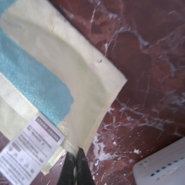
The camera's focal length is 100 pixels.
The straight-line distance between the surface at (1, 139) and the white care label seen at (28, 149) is 22.1 cm.
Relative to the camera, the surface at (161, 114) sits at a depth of 25.8 cm.
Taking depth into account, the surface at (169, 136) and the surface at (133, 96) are 11.1 cm apart.
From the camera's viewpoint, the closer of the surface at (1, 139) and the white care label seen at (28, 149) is the white care label seen at (28, 149).
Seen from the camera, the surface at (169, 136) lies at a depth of 25.9 cm.
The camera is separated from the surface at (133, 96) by 25.0 cm.
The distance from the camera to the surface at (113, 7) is 24.7 cm.
